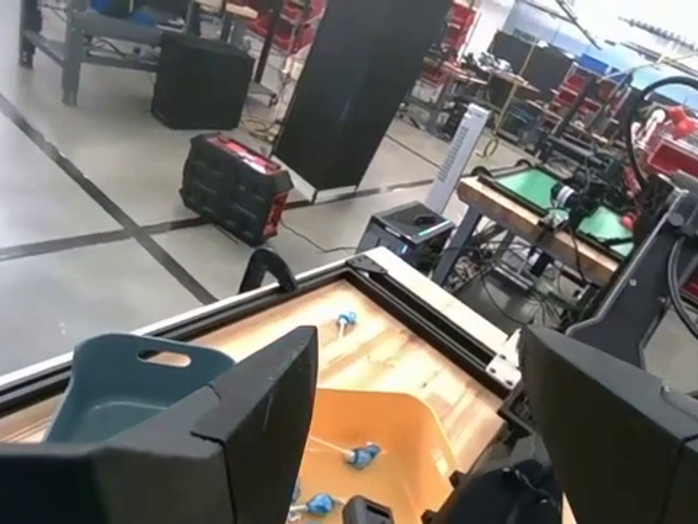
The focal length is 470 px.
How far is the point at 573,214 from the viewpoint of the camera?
1.718 meters

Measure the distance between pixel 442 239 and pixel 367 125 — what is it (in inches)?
57.11

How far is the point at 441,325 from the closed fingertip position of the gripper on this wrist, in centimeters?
71.0

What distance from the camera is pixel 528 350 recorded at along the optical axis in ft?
0.328

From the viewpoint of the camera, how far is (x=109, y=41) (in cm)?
366.1

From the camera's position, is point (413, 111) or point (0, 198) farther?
point (413, 111)

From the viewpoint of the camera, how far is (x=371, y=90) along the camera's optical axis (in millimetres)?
3105

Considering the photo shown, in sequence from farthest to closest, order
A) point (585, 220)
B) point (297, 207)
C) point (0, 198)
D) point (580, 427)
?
point (297, 207) > point (0, 198) > point (585, 220) > point (580, 427)

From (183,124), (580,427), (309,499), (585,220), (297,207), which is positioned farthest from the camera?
(183,124)

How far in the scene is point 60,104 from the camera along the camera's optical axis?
10.055 ft

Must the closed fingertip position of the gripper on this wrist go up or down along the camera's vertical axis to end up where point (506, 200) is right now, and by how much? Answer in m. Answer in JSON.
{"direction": "up", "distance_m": 0.268}

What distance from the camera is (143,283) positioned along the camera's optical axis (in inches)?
76.68

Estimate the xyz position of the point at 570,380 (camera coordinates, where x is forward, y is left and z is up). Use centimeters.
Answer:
(8.1, -4.0, -2.1)

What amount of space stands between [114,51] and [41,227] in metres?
2.211

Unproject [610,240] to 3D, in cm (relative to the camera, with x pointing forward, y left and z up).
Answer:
(171.5, -99.2, 8.0)

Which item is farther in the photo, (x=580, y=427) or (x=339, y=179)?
(x=339, y=179)

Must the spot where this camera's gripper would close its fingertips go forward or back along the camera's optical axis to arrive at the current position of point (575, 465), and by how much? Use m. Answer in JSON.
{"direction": "back", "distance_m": 0.028}

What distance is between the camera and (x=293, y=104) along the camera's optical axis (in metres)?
3.359

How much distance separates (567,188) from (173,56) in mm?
2762

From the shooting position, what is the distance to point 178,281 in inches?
80.02

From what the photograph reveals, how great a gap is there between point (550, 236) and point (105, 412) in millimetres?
1574

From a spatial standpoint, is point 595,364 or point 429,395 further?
point 429,395

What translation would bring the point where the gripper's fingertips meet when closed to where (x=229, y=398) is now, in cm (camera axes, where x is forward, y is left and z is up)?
(-3.8, 3.5, 0.0)

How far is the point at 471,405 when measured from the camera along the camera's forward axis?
0.668 m

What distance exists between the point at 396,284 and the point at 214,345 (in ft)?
1.209

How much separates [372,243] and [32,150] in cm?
185.2

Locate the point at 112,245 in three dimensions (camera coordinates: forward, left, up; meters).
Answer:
(2.091, 1.010, 0.071)
